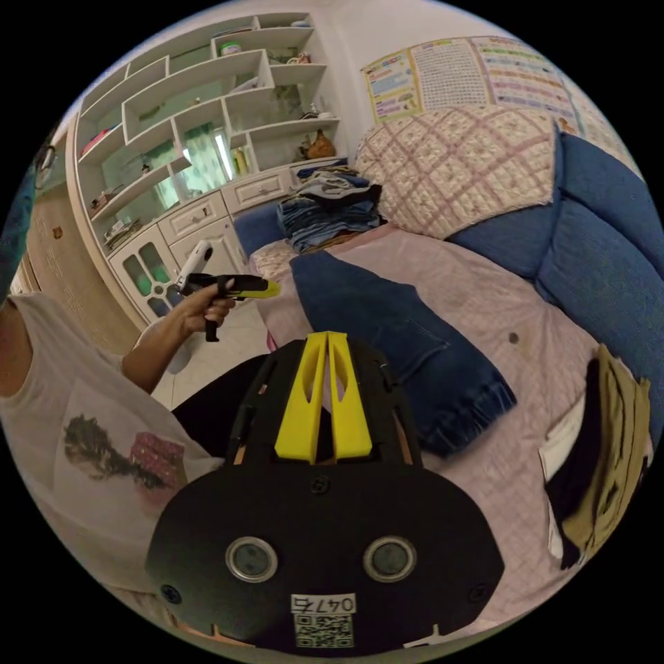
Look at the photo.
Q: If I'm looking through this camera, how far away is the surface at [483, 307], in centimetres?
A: About 61.9 cm
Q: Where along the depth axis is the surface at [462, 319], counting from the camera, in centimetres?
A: About 60.5 cm
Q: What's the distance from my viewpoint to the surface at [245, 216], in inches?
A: About 56.8 in
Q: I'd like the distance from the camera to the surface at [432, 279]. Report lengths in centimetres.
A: About 79.0 cm
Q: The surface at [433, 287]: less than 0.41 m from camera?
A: No
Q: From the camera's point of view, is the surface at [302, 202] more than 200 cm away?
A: No
